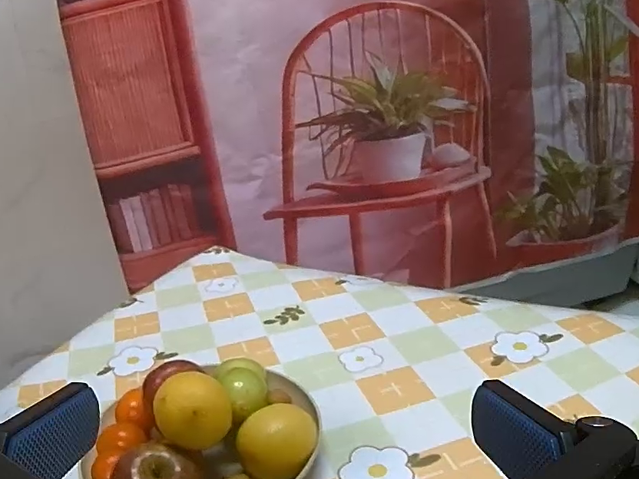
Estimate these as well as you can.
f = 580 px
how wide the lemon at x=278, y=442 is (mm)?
My estimate is 52 mm.
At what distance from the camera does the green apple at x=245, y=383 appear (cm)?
I'd estimate 43 cm.
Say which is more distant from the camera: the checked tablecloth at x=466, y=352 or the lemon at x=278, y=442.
It's the checked tablecloth.
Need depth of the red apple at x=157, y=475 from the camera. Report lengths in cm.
Depth: 36 cm.
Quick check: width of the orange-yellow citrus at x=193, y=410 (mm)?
Just about 55 mm.
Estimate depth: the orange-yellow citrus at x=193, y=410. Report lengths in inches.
Roughly 14 in.
